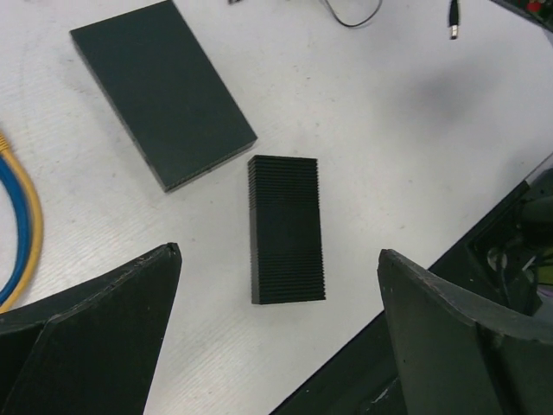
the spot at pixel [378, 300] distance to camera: 15.7 in.
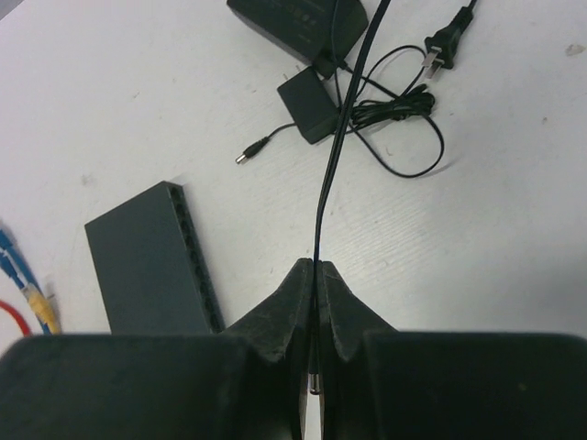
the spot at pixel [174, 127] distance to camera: 15.5 in.
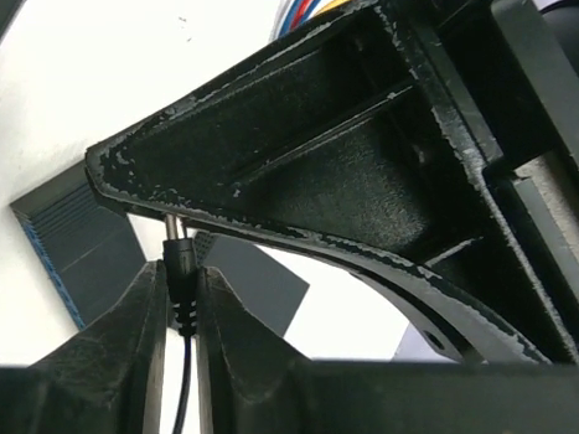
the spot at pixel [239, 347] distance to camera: 3.4 in.
